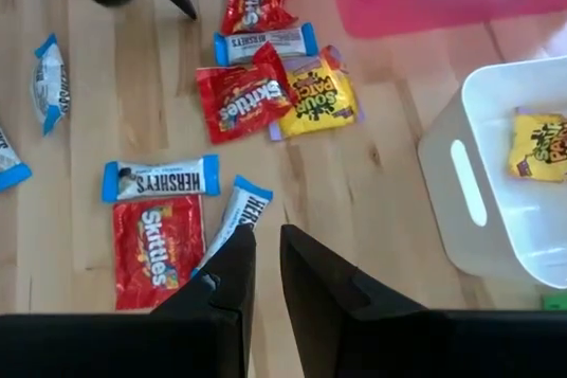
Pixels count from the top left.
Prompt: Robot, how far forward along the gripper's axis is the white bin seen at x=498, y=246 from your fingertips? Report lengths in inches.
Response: approx. 3.1 in

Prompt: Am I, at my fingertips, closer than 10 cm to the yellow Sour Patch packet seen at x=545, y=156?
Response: no

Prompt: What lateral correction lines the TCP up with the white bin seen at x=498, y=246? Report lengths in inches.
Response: right: 5.5 in

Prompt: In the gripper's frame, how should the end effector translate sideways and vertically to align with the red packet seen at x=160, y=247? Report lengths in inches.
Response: left: 2.9 in, then down: 3.3 in

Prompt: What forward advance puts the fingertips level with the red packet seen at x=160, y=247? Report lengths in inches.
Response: approx. 5.4 in

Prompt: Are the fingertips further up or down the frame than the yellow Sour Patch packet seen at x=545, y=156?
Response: down

